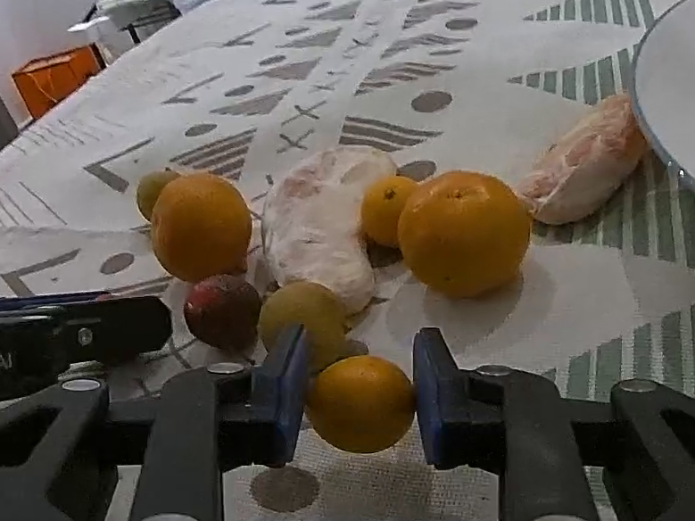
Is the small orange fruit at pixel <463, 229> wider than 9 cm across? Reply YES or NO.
NO.
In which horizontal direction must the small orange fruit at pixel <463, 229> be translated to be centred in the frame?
left
